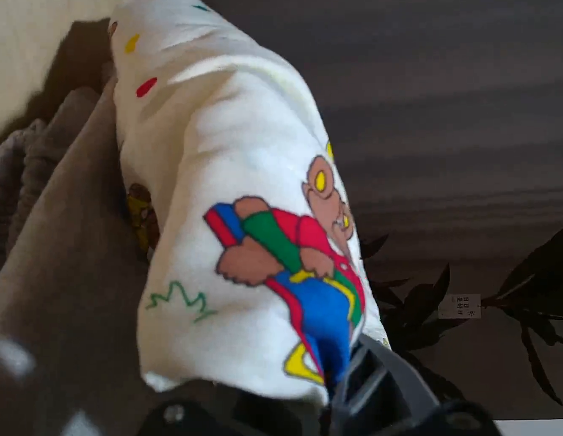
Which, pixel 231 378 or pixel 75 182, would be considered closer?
pixel 231 378

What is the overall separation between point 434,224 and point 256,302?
4.218ft

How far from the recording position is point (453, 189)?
3.701ft

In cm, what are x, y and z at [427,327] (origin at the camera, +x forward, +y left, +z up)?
(119.5, -43.6, -33.4)

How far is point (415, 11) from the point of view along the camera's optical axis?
73.4 cm

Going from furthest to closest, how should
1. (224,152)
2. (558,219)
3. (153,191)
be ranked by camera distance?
(558,219) > (153,191) > (224,152)

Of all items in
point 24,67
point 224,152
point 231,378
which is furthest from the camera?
point 24,67

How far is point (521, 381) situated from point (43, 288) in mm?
1323

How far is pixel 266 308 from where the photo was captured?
93 millimetres

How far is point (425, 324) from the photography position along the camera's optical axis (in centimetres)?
120.3

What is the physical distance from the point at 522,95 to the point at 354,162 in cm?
44.5

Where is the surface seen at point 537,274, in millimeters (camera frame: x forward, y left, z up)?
(1102, -742, -168)

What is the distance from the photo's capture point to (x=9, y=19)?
0.17 metres

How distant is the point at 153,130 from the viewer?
5.36 inches

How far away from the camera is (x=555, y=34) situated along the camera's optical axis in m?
0.71

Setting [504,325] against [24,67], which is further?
[504,325]

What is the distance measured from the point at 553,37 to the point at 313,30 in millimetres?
481

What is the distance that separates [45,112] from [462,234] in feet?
4.32

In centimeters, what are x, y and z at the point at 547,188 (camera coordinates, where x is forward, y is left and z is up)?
(107.1, -75.4, 8.4)

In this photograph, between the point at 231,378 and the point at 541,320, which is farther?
the point at 541,320

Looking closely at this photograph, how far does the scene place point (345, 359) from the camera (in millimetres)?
100

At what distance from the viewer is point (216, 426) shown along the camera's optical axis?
76 millimetres

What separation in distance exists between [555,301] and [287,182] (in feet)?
4.06
